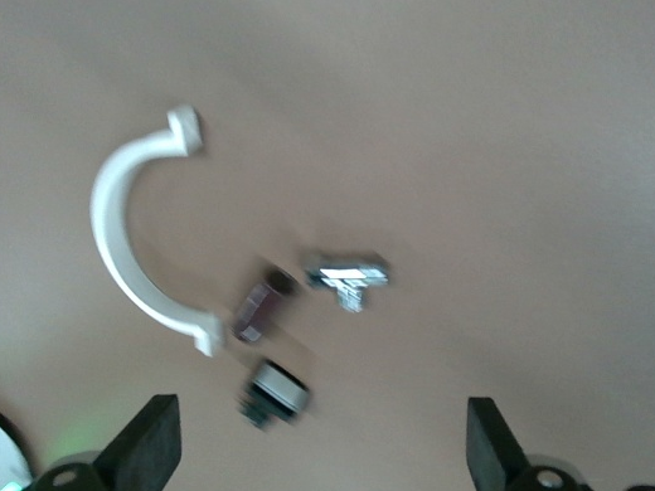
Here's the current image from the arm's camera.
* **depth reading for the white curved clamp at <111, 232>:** 41 cm
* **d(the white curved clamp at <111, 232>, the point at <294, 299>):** 16 cm
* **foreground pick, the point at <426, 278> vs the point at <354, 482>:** the point at <426, 278>
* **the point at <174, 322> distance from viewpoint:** 42 cm
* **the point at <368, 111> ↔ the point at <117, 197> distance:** 22 cm
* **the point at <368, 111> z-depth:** 33 cm
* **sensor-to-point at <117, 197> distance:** 40 cm
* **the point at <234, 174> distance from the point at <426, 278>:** 17 cm
